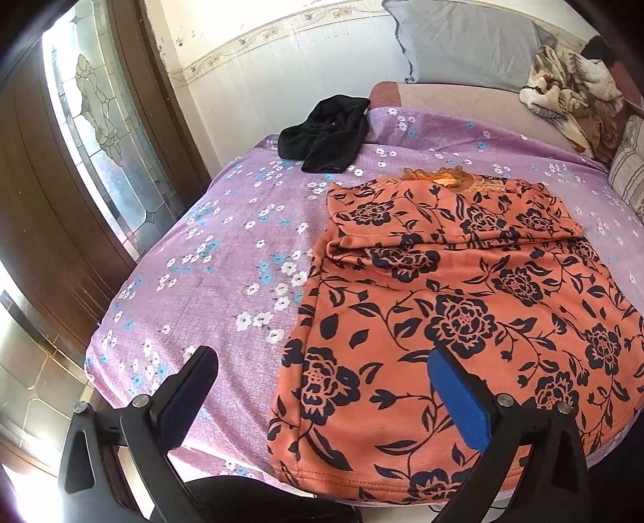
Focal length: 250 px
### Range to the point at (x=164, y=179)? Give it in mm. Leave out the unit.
861

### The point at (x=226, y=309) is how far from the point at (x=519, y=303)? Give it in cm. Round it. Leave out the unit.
35

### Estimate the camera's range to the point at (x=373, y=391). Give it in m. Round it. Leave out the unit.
0.19

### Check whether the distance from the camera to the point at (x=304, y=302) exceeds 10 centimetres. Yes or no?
yes

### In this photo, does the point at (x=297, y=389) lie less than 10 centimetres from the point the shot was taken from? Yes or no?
no

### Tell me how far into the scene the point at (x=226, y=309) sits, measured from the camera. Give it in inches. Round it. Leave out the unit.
12

